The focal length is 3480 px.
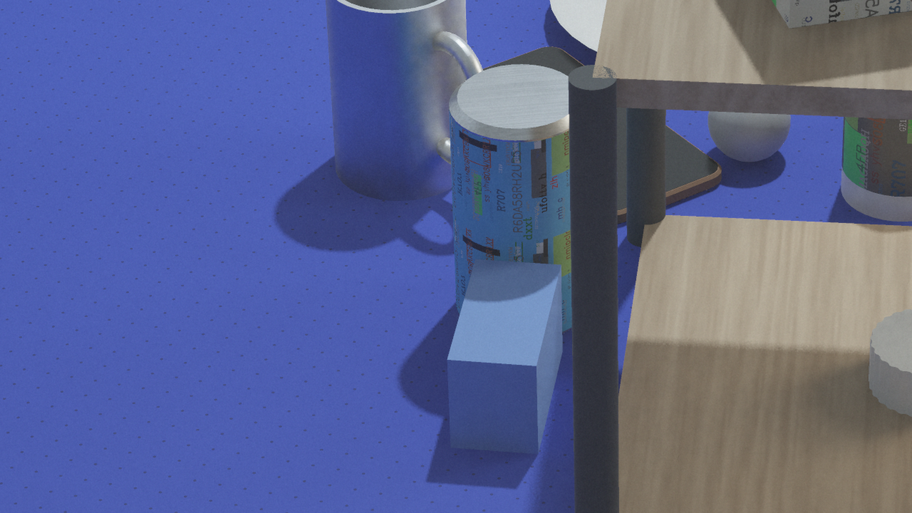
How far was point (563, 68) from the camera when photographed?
1876mm

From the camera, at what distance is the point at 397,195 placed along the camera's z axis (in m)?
1.78

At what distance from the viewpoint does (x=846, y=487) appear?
1.56 metres

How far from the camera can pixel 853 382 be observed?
1.62 meters

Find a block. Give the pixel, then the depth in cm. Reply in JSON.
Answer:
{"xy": [505, 356], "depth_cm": 158.5}

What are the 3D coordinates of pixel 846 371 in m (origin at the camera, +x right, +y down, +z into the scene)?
(0.183, 0.054, 1.629)

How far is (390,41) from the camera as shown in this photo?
1.73 metres

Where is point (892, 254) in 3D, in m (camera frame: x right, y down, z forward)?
(0.214, -0.001, 1.708)

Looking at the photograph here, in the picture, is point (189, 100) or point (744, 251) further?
point (189, 100)

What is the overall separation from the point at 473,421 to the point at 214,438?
12.3 cm

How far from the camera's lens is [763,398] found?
5.293 ft

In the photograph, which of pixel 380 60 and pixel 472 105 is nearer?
pixel 472 105

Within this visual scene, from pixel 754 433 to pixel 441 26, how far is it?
285mm

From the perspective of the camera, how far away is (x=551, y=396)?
5.380ft

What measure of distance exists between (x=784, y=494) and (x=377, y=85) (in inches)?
13.08

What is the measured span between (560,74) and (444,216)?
0.493 feet

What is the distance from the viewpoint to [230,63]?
6.256 ft

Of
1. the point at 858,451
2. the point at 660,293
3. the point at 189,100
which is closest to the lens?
the point at 858,451
